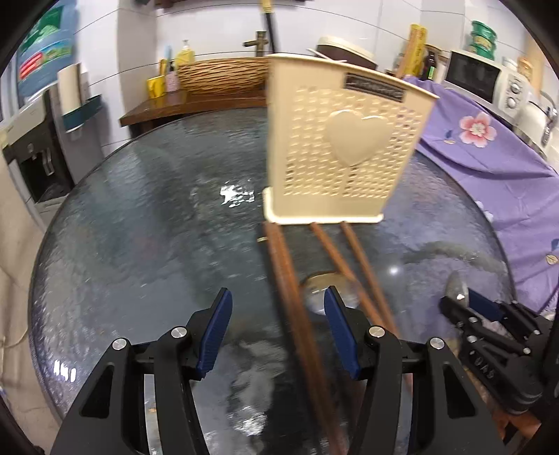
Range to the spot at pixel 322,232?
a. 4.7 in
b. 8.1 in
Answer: b. 8.1 in
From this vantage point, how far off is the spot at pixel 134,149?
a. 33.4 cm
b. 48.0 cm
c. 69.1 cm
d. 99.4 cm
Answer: a. 33.4 cm
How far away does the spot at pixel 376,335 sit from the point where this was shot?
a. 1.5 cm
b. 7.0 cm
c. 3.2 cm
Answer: b. 7.0 cm
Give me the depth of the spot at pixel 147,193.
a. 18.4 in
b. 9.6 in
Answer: b. 9.6 in
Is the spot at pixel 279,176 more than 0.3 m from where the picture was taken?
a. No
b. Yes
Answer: a. No
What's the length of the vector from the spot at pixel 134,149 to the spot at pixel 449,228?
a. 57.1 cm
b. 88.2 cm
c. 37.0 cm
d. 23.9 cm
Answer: a. 57.1 cm
